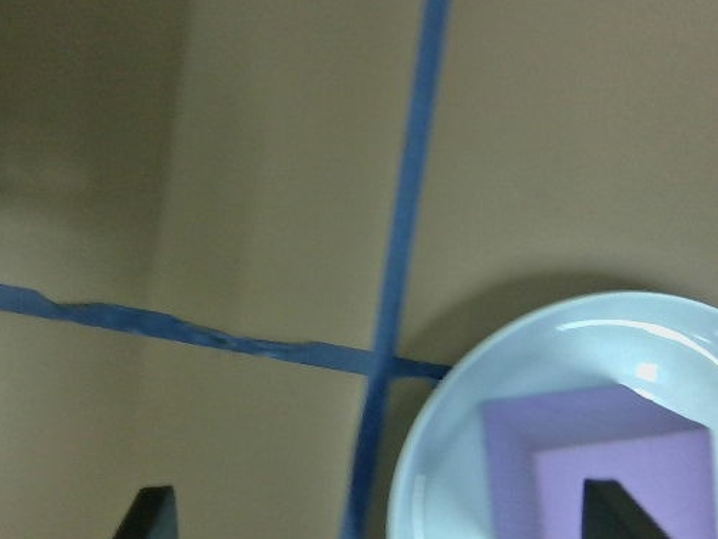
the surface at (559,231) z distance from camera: 10.7 inches
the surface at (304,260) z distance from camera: 10.2 inches
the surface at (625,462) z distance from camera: 9.3 inches
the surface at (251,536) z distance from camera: 10.6 inches
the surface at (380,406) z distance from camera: 10.6 inches
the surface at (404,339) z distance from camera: 10.5 inches
